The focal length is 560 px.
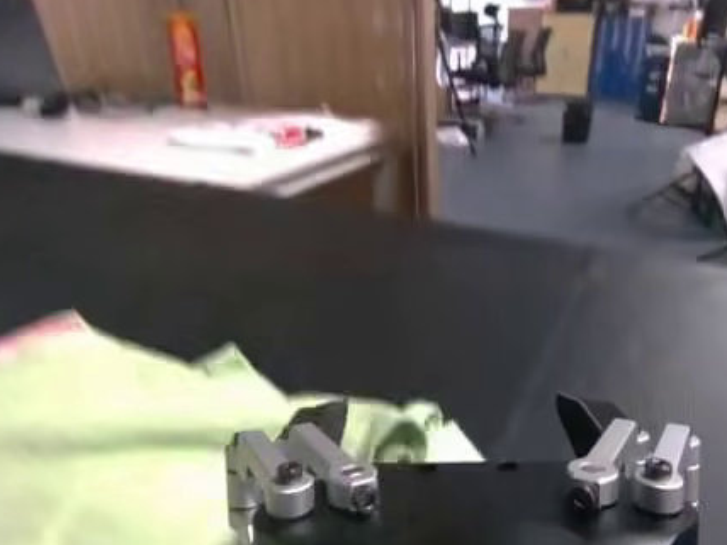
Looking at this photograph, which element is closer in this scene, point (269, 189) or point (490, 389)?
point (490, 389)

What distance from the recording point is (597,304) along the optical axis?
1.342 ft

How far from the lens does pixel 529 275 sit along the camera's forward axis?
1.514 feet

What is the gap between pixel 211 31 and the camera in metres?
1.54

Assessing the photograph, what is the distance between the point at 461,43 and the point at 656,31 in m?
2.44

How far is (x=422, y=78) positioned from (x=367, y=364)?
78.3 cm

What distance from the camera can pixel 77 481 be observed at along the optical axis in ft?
0.78

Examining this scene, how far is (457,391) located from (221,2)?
1466 mm

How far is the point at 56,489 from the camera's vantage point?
0.769 ft

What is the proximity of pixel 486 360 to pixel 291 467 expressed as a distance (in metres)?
0.22

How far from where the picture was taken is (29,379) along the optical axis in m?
0.31

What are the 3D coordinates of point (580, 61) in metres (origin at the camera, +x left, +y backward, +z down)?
(-2.669, -6.631, -2.591)

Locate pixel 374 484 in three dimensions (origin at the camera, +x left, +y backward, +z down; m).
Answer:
(-0.003, -0.152, 0.058)

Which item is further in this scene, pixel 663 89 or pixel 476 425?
pixel 663 89

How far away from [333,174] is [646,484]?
36.72 inches

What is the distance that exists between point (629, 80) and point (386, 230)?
7.18 m

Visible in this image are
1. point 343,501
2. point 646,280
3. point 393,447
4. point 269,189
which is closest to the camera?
point 343,501

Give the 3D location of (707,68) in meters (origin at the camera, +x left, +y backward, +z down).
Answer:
(-3.239, -4.923, -1.923)

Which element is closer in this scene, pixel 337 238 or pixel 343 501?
pixel 343 501

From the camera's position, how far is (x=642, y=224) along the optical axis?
9.473 feet

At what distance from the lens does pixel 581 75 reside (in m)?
6.69

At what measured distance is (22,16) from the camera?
1374 mm

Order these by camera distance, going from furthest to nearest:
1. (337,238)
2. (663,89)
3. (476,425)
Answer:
(663,89) > (337,238) > (476,425)
